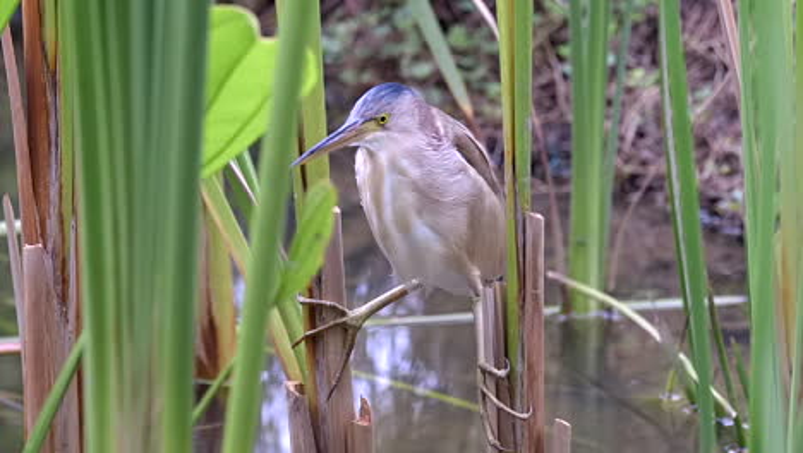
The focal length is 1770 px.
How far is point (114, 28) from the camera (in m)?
0.904
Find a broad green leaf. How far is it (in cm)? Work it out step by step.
Position in the image: (239, 84)
Edge pixels: (222, 167), (249, 12)
Apparent size = √((249 - 222)² + (167 - 12)²) = 157 px
Real size ≈ 8.5 cm
Distance from the camera = focal length · real size / apparent size = 1770 · 8.5 / 157 = 95.8 cm
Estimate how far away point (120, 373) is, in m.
0.919
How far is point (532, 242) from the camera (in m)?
1.205
